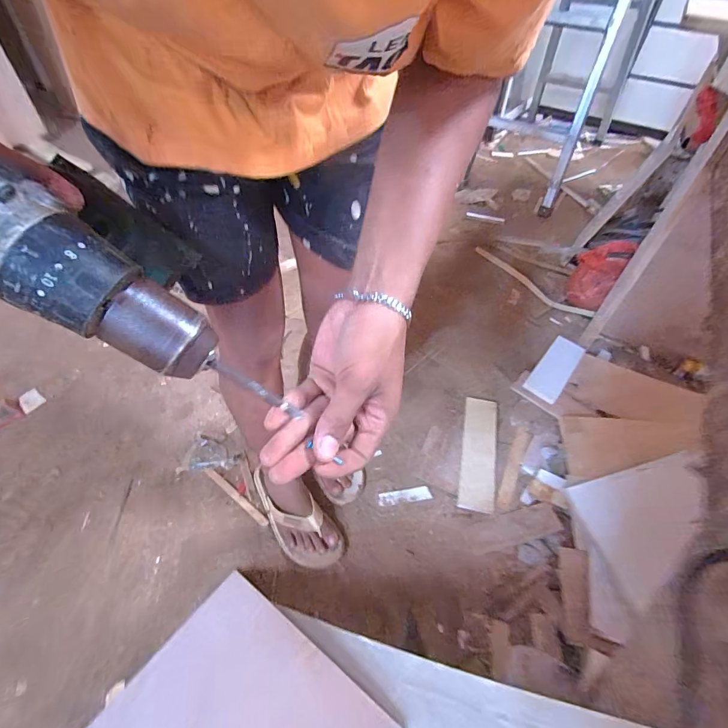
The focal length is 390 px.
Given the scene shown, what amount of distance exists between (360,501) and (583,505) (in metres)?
0.47

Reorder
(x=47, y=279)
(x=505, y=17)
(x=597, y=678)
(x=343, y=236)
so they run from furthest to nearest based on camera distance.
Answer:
(x=597, y=678)
(x=343, y=236)
(x=505, y=17)
(x=47, y=279)

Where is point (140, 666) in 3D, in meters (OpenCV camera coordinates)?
(-0.391, 0.528, 0.684)

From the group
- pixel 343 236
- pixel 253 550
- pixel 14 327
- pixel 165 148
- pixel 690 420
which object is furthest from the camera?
pixel 14 327

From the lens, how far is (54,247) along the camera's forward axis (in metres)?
0.19

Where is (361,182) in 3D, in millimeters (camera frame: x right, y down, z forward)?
(-3, -226, 487)

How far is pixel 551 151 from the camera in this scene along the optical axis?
2.10m

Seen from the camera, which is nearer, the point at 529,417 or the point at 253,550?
the point at 253,550

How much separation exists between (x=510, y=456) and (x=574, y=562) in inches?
10.16

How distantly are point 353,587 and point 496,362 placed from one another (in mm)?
743

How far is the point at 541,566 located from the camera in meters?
0.78

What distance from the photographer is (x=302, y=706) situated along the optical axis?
470 millimetres

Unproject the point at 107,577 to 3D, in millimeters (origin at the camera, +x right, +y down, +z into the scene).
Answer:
(-501, 417, 766)

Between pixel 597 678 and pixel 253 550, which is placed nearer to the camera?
pixel 597 678

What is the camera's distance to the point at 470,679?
1.334 feet

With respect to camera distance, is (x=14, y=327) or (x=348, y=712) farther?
(x=14, y=327)

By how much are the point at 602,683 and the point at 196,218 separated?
2.958 feet

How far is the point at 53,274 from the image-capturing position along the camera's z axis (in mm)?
185

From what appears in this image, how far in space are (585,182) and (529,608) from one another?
6.114 ft

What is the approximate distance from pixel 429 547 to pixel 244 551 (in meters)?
0.39

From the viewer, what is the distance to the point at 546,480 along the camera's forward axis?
0.88 meters

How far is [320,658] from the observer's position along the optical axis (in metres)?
0.52

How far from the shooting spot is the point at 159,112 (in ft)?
1.30
